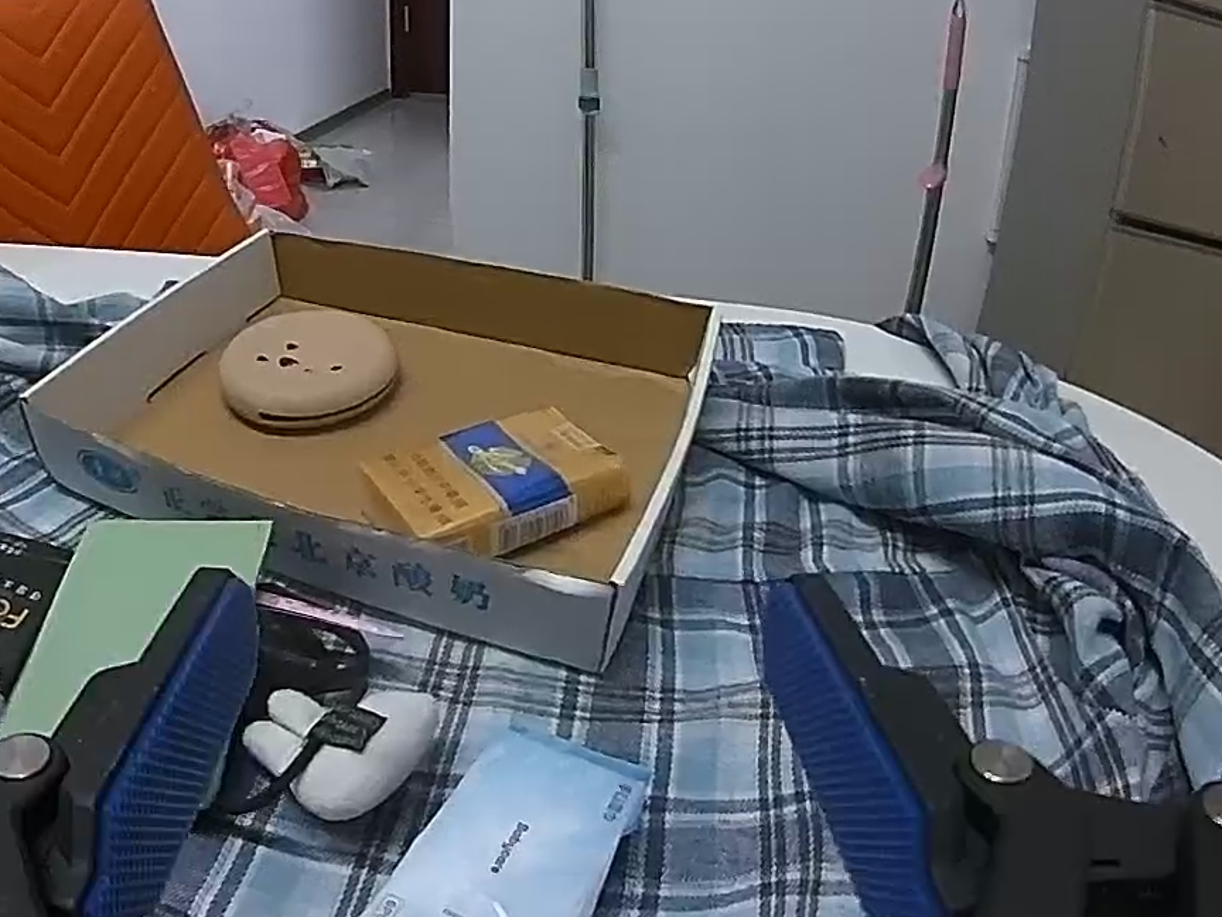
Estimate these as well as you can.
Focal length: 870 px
**Question:** Turn the image a quarter turn anticlockwise: which of the socks at pixel (351,756) or the beige round disc is then nearer the right-hand edge?
**Answer:** The socks.

**Question:** If the arm picks up objects in order from the left of the image to the right, which does it grab first, the tissue pack or the beige round disc?
**Answer:** The beige round disc.

**Question:** In a per-half count of items, which half's total, right or left, does the beige round disc add to?
**Answer:** Left.

**Question:** For someone standing behind the camera and looking the same way, is the cardboard tray at pixel (337,529) to their right or left?
**Answer:** Left.

**Question:** The socks at pixel (351,756) sits toward which compass direction, west or east, if this photo was taken with the camera level and looking north?
**Answer:** West.

